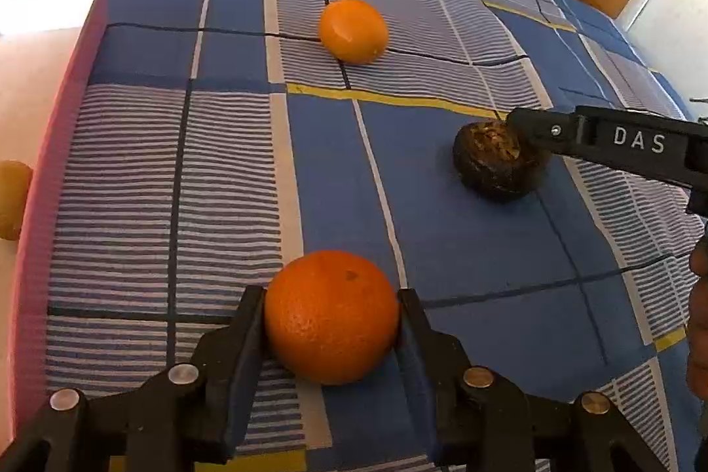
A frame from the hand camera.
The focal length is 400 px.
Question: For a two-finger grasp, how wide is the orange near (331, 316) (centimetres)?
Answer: roughly 3.6 cm

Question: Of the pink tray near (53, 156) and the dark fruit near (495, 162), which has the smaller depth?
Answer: the pink tray

